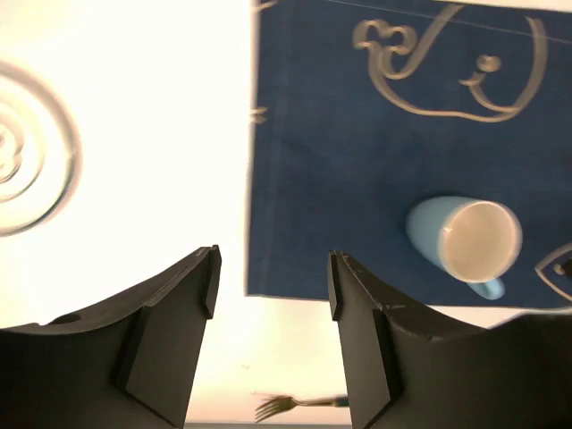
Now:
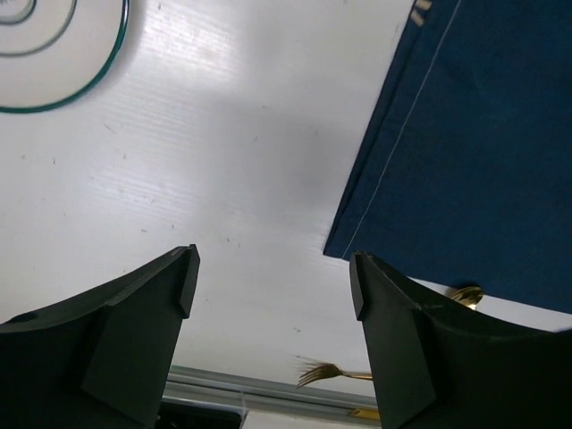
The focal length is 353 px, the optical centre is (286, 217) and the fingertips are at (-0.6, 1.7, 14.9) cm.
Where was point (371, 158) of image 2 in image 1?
[256, 214]
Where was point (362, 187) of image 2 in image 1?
[257, 236]
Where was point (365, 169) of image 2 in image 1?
[254, 222]
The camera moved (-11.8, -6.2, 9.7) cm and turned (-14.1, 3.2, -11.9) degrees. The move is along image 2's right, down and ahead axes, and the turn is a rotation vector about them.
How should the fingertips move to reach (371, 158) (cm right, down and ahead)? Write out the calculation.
Same point in image 1: (256, 214)
Lens distortion: small
Without the rotation = (256, 214) rotated by (14.1, -3.2, 11.9) degrees = (245, 117)
Shift in x = 245 − 371 = -126 px
Pixels from centre = 245 − 286 = -41 px
Depth = (focal length × move right − pixels from centre × move ahead) ÷ shift = (353 × (-11.8) − (-41) × 9.7) ÷ (-126) = (-4165.4 − (-397.7)) ÷ (-126) = -3767.7 ÷ (-126) = 29.9 cm
Right of the camera = (x − centre x) × depth ÷ focal length = (371 − 286) × 29.9 ÷ 353 = 7.2 cm
Down from the camera = (y − centre y) × depth ÷ focal length = (158 − 217) × 29.9 ÷ 353 = -5.0 cm
From the fingertips = (right, down, depth) − fingertips = (7.2, -5.0, 29.9) − (-0.6, 1.7, 14.9) = (7.8, -6.7, 15.0) cm
Between the fingers? no
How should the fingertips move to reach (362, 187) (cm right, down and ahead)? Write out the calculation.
Same point in image 1: (257, 236)
Lens distortion: small
Without the rotation = (257, 236) rotated by (14.1, -3.2, 11.9) degrees = (242, 140)
Shift in x = 242 − 362 = -120 px
Pixels from centre = 242 − 286 = -44 px
Depth = (focal length × move right − pixels from centre × move ahead) ÷ shift = (353 × (-11.8) − (-44) × 9.7) ÷ (-120) = (-4165.4 − (-426.8)) ÷ (-120) = -3738.6 ÷ (-120) = 31.2 cm
Right of the camera = (x − centre x) × depth ÷ focal length = (362 − 286) × 31.2 ÷ 353 = 6.7 cm
Down from the camera = (y − centre y) × depth ÷ focal length = (187 − 217) × 31.2 ÷ 353 = -2.7 cm
From the fingertips = (right, down, depth) − fingertips = (6.7, -2.7, 31.2) − (-0.6, 1.7, 14.9) = (7.3, -4.4, 16.3) cm
Between the fingers? no
